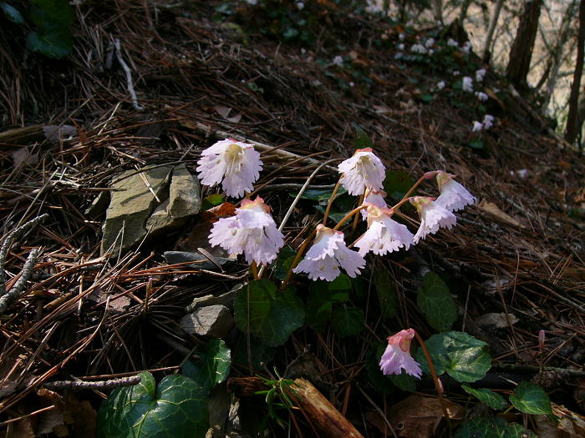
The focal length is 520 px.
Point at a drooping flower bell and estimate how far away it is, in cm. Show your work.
Location: (249, 233)
Edge pixels: (213, 225), (283, 239)
Apparent span = sqrt((283 - 213)**2 + (239 - 225)**2) = 71 px
True span ~ 2.5 cm
Depth = focal length * true span / apparent span = 520 * 2.5 / 71 = 18.3 cm
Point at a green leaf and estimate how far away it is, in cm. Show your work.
Location: (492, 429)
Edge pixels: (459, 428), (536, 435)
Apparent span = sqrt((536 - 459)**2 + (435 - 428)**2) = 77 px
True span ~ 2.7 cm
Depth = focal length * true span / apparent span = 520 * 2.7 / 77 = 18.2 cm
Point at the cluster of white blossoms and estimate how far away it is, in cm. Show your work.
Location: (328, 241)
Edge pixels: (200, 178), (455, 221)
Apparent span = sqrt((455 - 200)**2 + (221 - 178)**2) = 259 px
True span ~ 9.5 cm
Depth = focal length * true span / apparent span = 520 * 9.5 / 259 = 19.1 cm
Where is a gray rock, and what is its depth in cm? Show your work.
Location: (131, 208)
Edge pixels: (102, 254), (157, 167)
Apparent span = sqrt((157 - 102)**2 + (254 - 167)**2) = 103 px
True span ~ 4.6 cm
Depth = focal length * true span / apparent span = 520 * 4.6 / 103 = 23.2 cm
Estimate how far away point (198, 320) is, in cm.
19.8
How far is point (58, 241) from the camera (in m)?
0.23
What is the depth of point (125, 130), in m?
0.28
